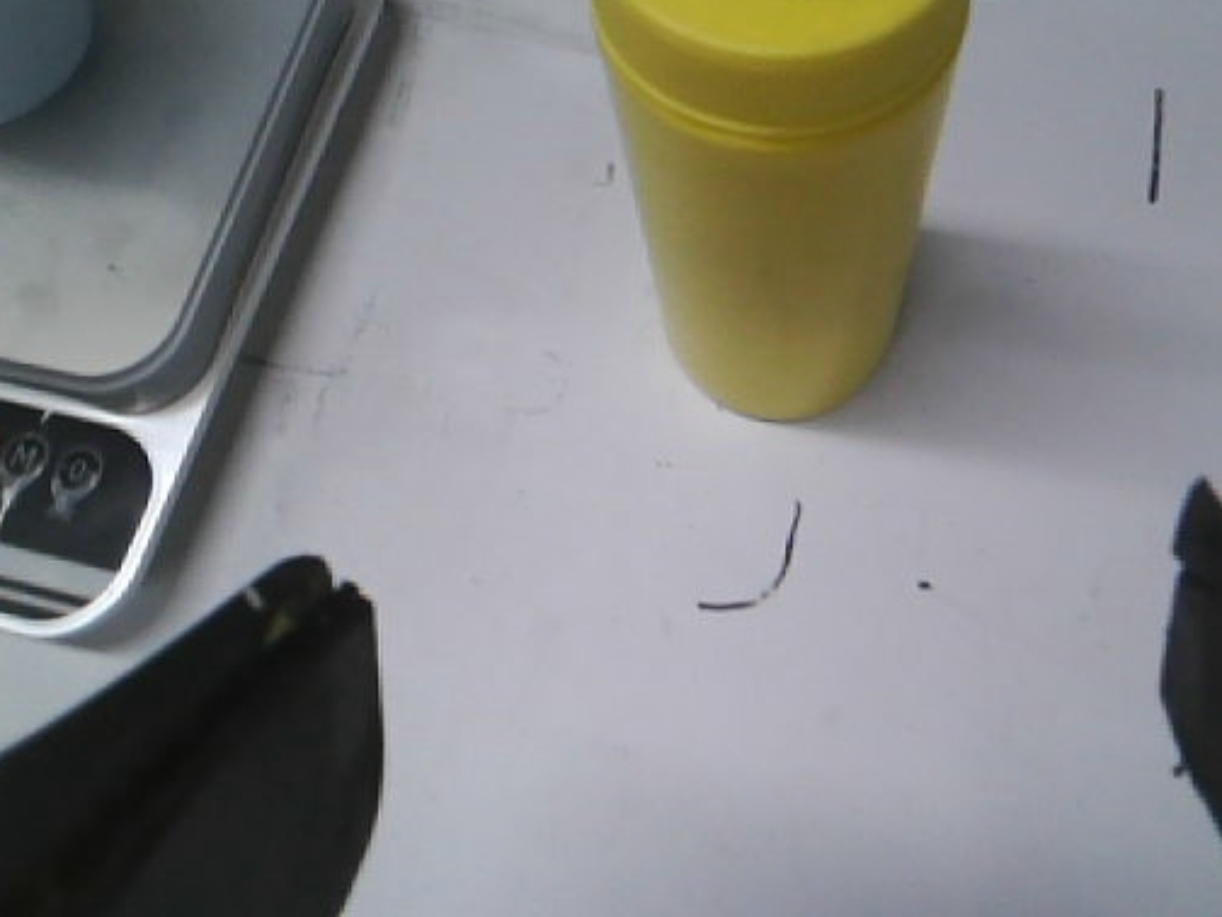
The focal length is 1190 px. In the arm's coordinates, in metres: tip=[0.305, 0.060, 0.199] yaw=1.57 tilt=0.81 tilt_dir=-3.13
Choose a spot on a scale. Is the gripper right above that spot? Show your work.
Scale: pixel (134, 207)
Going straight down, the gripper lands at: (787, 787)
Gap right in the image: about -0.161 m
Gap up in the image: about 0.137 m
Image right, in the arm's axes = (cos(yaw), sin(yaw)) = (cos(1.57), sin(1.57)) = (0.001, 1.000)
Image up, in the arm's axes = (-sin(yaw), cos(yaw)) = (-1.000, 0.001)
Move = gap right * image right + gap up * image up = -0.161 * (0.001, 1.000) + 0.137 * (-1.000, 0.001) = (-0.137, -0.161) m
New position = tip + move = (0.305, 0.060) + (-0.137, -0.161) = (0.168, -0.101) m
Length of the move = sqrt((-0.137)^2 + (-0.161)^2) = 0.211 m
Lined up (within 0.02 m)? 0.211 >= 0.02, so no
